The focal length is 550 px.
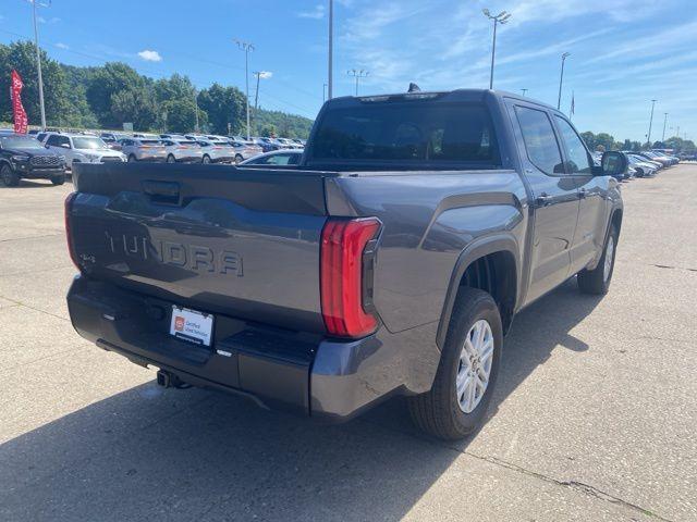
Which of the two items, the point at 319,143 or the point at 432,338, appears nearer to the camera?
the point at 432,338

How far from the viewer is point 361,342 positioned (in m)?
2.18

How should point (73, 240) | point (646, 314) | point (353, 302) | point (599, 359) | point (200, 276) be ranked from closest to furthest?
1. point (353, 302)
2. point (200, 276)
3. point (73, 240)
4. point (599, 359)
5. point (646, 314)

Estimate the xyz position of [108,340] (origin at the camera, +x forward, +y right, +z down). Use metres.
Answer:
(2.89, -1.26, 0.42)

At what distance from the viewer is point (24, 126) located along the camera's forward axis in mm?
36375

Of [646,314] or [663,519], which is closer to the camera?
[663,519]

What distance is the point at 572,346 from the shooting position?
4.64m

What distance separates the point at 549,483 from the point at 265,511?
1.39m

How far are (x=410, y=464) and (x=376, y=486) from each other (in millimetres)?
267

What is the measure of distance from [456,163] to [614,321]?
8.64 feet

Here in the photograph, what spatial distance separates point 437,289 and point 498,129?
1654 mm

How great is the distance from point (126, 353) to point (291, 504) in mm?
1136

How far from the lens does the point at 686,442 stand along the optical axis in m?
3.13

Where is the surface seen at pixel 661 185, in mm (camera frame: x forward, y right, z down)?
(31875, 18106, -4377)

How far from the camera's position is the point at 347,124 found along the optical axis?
449 cm

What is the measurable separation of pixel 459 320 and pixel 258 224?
3.89 feet

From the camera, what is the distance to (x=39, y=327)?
15.9 ft

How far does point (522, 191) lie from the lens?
3.50 meters

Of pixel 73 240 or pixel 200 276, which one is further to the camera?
pixel 73 240

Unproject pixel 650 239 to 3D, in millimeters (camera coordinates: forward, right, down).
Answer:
(10711, 5872, -413)

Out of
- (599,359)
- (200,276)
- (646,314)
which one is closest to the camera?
(200,276)

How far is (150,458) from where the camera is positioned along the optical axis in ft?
9.61

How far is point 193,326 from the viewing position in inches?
103
